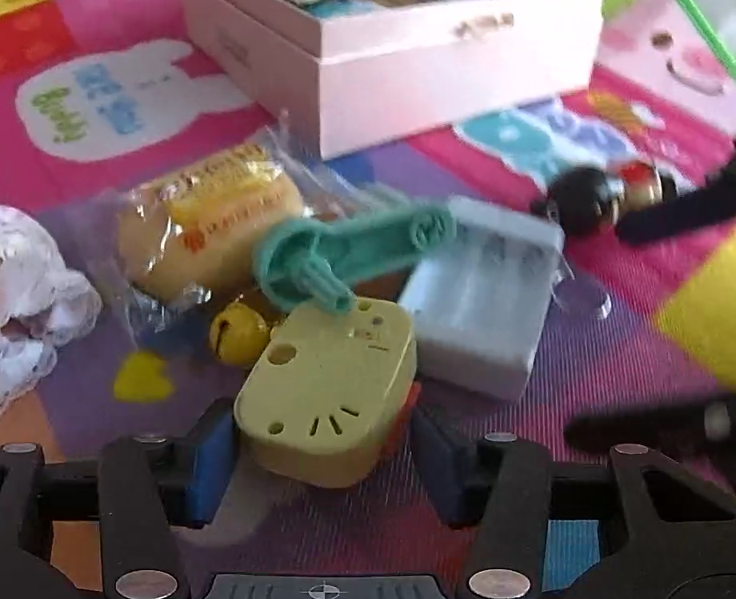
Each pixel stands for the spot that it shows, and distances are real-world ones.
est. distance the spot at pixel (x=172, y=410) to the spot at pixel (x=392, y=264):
8.5 cm
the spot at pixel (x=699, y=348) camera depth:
20.9 cm
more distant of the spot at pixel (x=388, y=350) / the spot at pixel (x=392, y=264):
the spot at pixel (x=392, y=264)
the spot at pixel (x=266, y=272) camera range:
16.4 cm
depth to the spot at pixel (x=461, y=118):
31.3 cm
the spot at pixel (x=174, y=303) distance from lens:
19.2 cm
